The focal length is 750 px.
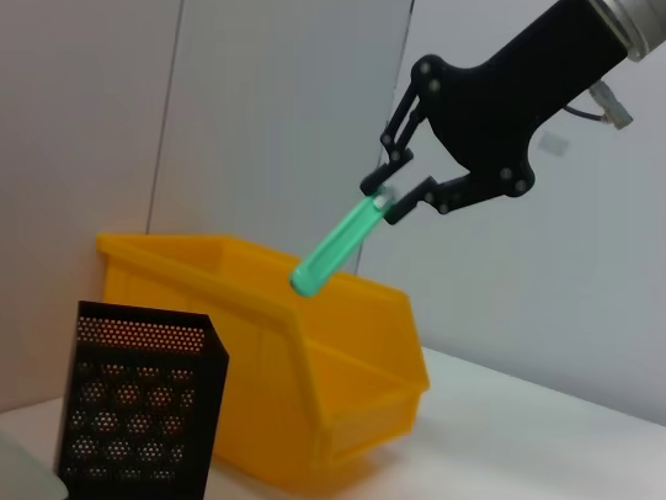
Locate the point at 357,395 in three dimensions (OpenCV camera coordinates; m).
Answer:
(0.019, 0.110, 0.563)

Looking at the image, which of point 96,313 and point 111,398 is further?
point 96,313

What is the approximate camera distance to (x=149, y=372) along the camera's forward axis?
350 millimetres

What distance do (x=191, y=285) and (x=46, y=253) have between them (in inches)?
4.04

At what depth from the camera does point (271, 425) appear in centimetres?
46.1

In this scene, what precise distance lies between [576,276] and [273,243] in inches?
13.74

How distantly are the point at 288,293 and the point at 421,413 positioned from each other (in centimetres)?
17.3

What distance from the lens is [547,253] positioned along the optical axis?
2.835ft

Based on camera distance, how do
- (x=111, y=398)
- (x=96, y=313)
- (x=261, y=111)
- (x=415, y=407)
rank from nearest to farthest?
1. (x=111, y=398)
2. (x=96, y=313)
3. (x=415, y=407)
4. (x=261, y=111)

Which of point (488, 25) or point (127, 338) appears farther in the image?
point (488, 25)

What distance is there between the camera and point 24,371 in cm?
51.2

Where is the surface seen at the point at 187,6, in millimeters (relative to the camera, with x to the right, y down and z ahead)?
(-108, -181, 564)

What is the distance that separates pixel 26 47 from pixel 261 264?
249 millimetres

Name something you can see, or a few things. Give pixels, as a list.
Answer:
- black mesh holder (142, 437)

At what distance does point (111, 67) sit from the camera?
1.686 ft

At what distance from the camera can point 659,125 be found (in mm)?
806

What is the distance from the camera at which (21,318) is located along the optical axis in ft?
1.64

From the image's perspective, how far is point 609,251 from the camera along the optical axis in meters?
0.84
